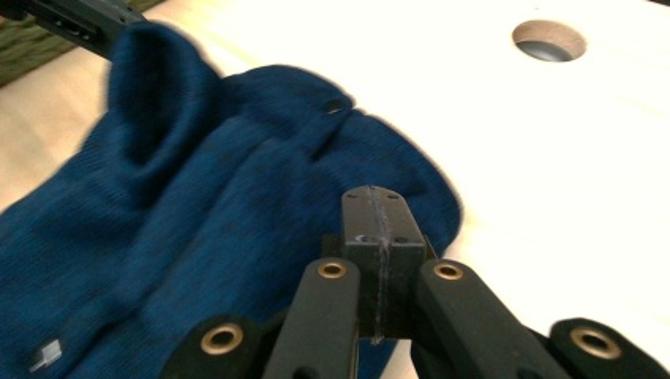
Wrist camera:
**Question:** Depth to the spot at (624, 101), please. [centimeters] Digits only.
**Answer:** 20.6

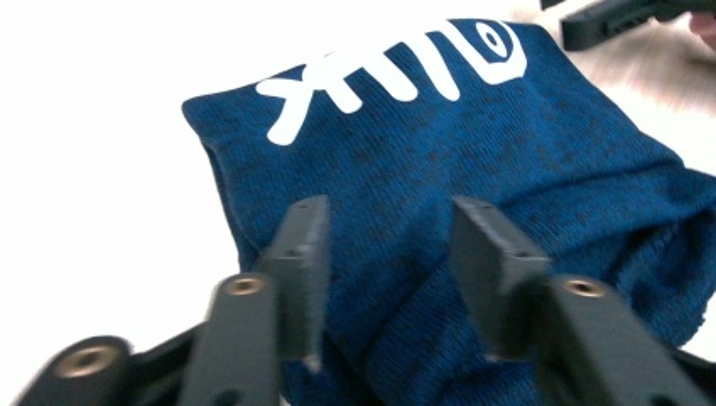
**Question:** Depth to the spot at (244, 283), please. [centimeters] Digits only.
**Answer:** 6.7

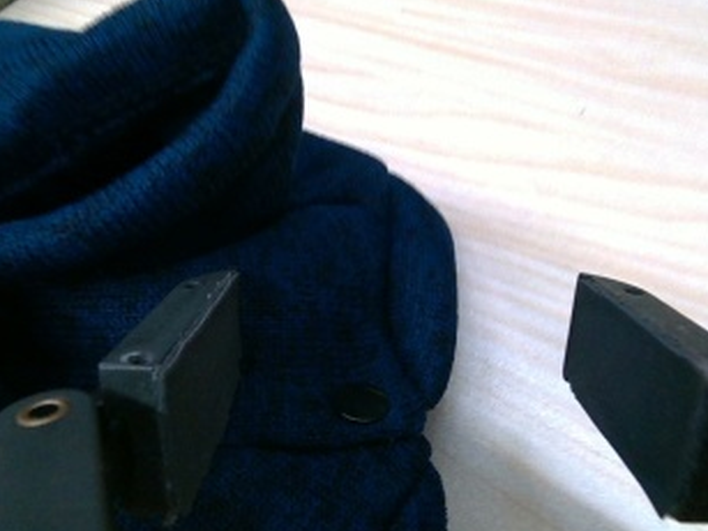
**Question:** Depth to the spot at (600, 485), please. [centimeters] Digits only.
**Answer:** 12.8

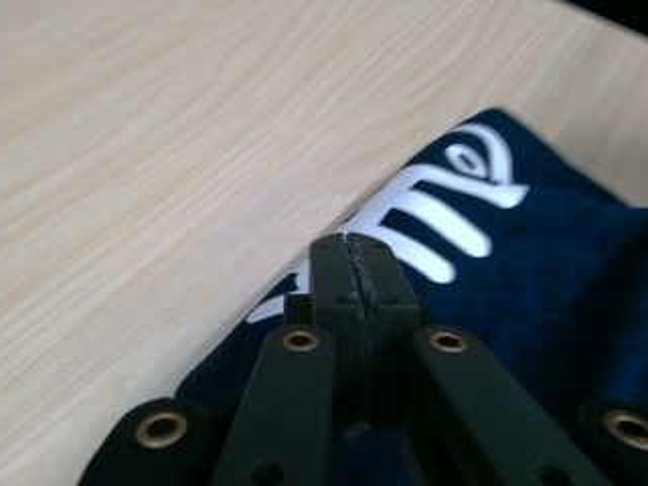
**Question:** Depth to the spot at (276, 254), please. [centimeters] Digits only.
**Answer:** 20.9

